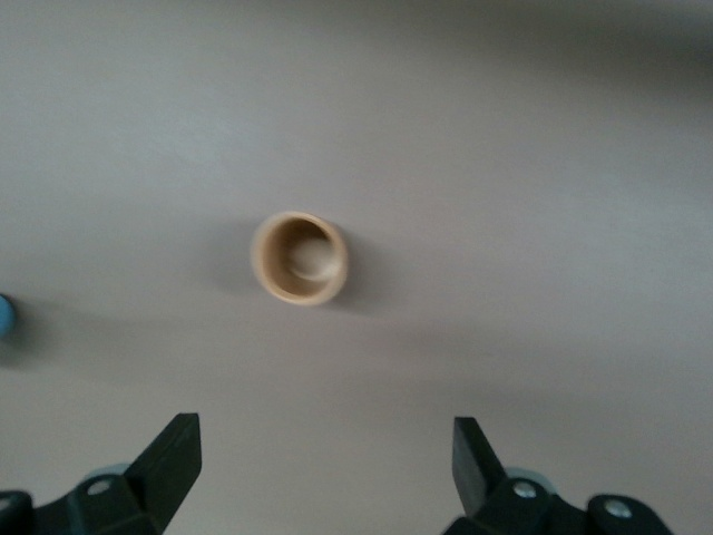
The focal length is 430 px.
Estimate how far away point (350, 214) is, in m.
0.503
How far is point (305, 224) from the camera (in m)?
0.493
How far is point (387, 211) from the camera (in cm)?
50.3
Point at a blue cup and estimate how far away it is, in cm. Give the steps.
Location: (6, 317)
Edge pixels: (8, 297), (8, 334)
Size in pixels = 334 - 297 = 37 px
Physical size ~ 4.5 cm
Distance = focal length * physical size / size in pixels = 430 * 4.5 / 37 = 52.3 cm
